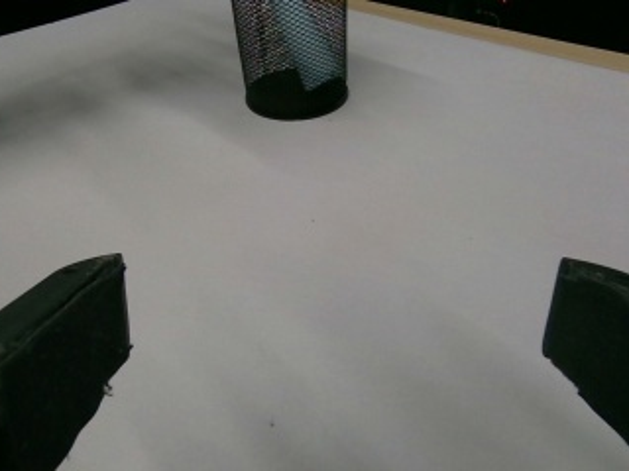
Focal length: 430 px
Comparing how far pixel (156, 393) and the cup near (289, 53) are from the camera, the farther is the cup near (289, 53).
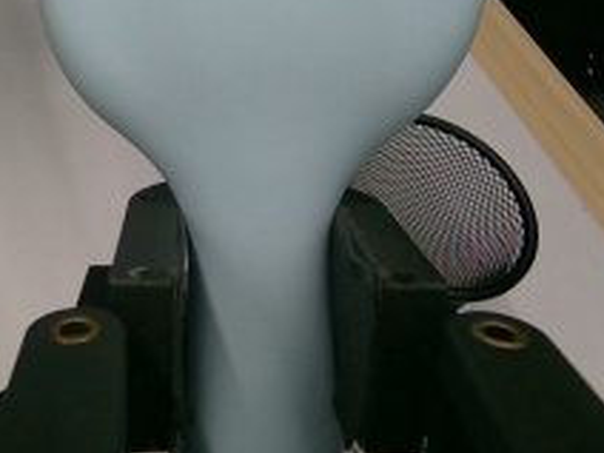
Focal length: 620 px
Comparing how far pixel (414, 183) and pixel (465, 115) are from the camera, the farther is pixel (465, 115).
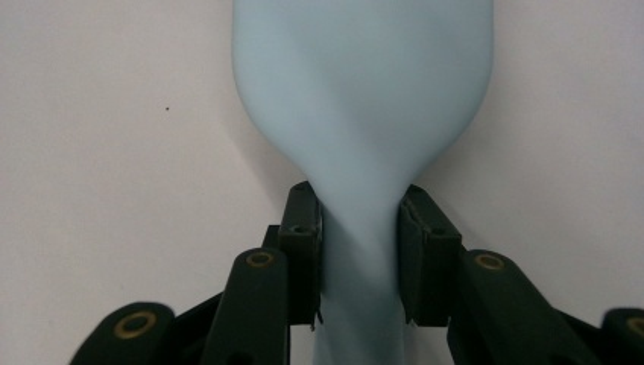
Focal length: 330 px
Comparing how far the blue hairbrush near (362, 114) and pixel (17, 230) are from the camera, the farther is pixel (17, 230).
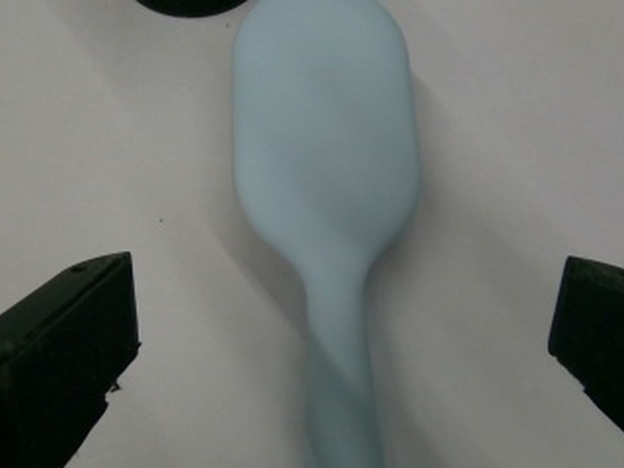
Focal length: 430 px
Comparing how far the hairbrush near (326, 158) and pixel (457, 121) are from the camera, the farther is pixel (457, 121).
